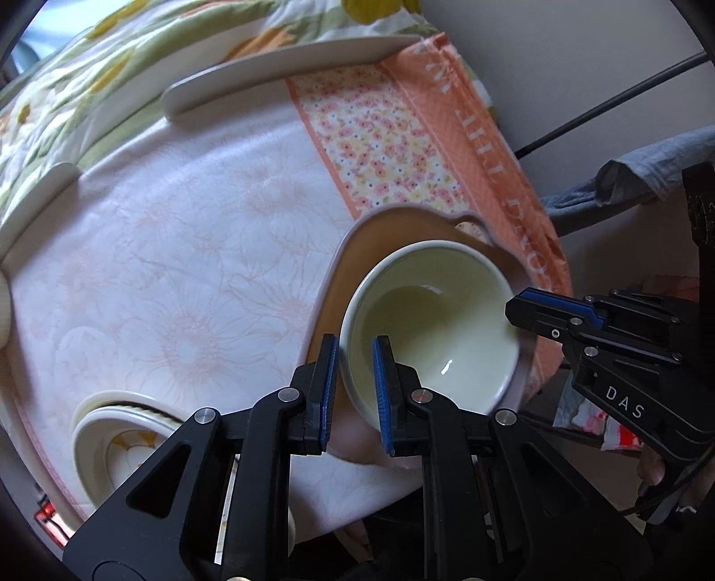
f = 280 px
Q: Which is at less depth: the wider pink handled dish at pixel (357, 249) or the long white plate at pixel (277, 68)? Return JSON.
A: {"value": "wider pink handled dish"}
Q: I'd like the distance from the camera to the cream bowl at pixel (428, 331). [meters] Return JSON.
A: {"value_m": 0.151}
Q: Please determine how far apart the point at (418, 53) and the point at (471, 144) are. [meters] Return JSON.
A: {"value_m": 0.110}
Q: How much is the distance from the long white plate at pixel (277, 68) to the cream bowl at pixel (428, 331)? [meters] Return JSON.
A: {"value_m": 0.247}
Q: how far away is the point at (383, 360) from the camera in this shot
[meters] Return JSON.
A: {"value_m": 0.096}
